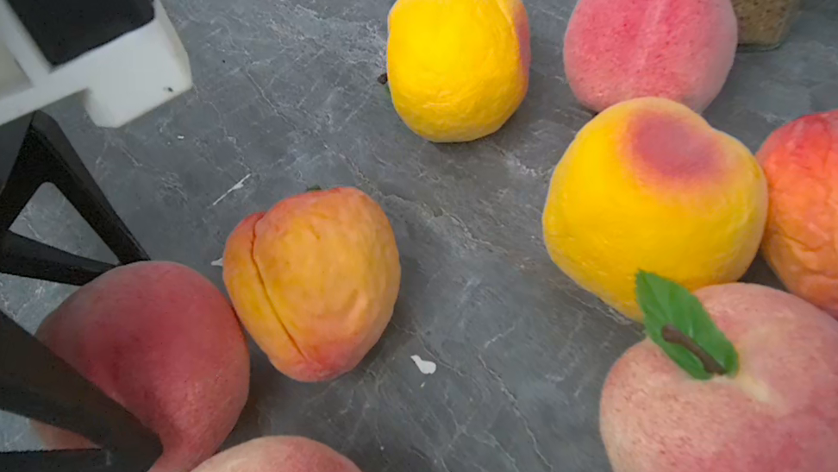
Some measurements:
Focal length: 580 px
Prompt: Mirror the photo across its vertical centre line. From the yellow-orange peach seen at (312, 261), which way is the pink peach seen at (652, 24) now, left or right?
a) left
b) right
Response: a) left

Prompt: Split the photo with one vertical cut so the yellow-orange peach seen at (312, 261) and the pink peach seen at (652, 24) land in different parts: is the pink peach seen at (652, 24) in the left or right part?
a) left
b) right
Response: b) right

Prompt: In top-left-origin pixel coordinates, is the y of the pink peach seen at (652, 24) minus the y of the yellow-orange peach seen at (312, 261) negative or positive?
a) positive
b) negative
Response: b) negative

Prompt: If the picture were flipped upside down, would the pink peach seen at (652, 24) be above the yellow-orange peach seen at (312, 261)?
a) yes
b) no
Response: b) no

